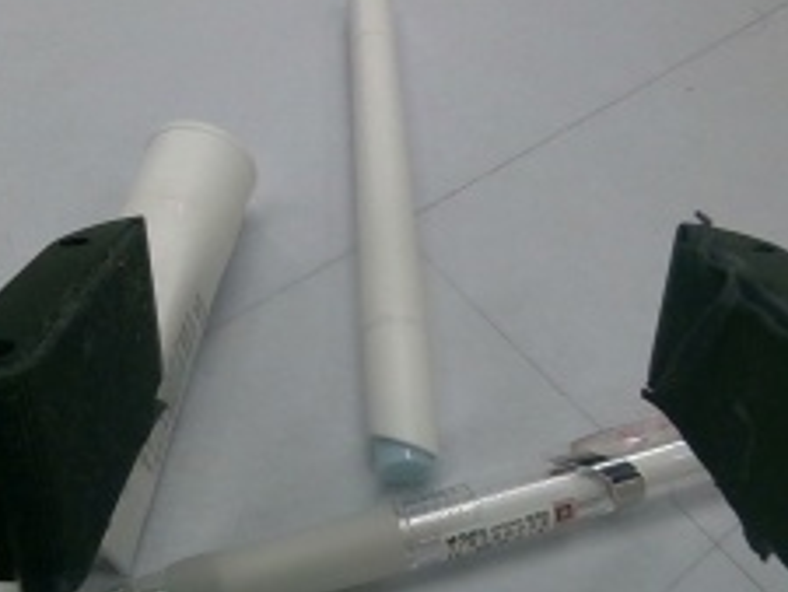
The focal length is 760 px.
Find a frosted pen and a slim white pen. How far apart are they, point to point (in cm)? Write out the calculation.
Frosted pen: at (397, 327), depth ~ 14.6 cm
Slim white pen: at (436, 527), depth ~ 12.7 cm
Offset across the image ~ 3.4 cm
Depth offset = 14.6 - 12.7 = 1.9 cm
Total distance = sqrt(offset across the image**2 + depth offset**2) = sqrt(3.4**2 + 1.9**2) = 3.9 cm
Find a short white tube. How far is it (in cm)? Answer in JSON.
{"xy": [194, 180], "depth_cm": 15.1}
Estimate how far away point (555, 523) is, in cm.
12.9
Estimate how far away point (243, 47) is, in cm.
21.0
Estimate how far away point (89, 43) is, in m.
0.21
